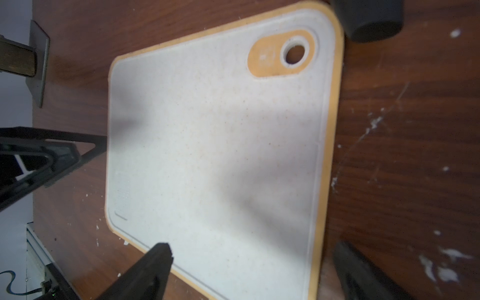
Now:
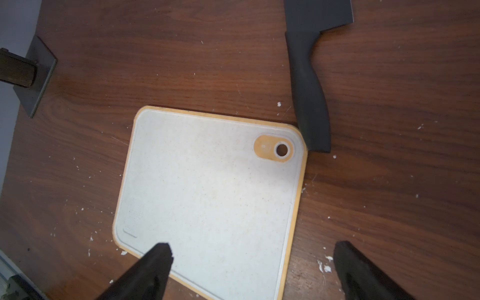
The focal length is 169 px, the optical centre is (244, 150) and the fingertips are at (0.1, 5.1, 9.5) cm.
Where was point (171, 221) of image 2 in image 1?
[158, 197]
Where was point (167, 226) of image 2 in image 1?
[154, 203]
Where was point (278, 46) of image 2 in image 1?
out of view
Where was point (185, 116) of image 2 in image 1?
[156, 53]
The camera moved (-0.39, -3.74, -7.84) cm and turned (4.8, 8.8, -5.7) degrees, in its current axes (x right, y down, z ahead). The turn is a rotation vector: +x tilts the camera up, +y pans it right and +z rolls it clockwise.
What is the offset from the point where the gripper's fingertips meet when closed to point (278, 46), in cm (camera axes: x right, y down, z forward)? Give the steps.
Same point in image 1: out of view, so can't triangulate
Depth by eye ≈ 19.8 cm
Right of the camera ≈ 4.0 cm
Down from the camera ≈ -11.4 cm
From the fingertips = (right, down, depth) − fingertips = (4.0, -11.4, 19.8) − (0.1, 5.1, 9.5) = (3.9, -16.5, 10.3) cm
Between the fingers? no
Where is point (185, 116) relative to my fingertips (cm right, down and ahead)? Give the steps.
Same point in image 1: (156, 53)
Lens distortion: small
Corrected for the turn = (156, 53) rotated by (-4.8, -8.8, 5.7) degrees = (136, 53)
Disparity in y = 53 − 116 = -63 px
Pixels from centre = 53 − 150 = -97 px
Depth = (focal length × move down − pixels from centre × move ahead) / disparity = (169 × (-3.74) − (-97) × (-7.84)) / (-63) = (-632.06 − 760.48) / (-63) = -1392.54 / (-63) = 22.1 cm
Right of the camera ≈ -7.8 cm
Down from the camera ≈ -4.1 cm
From the fingertips = (right, down, depth) − fingertips = (-7.8, -4.1, 22.1) − (0.1, 5.1, 9.5) = (-7.9, -9.2, 12.6) cm
Between the fingers? no
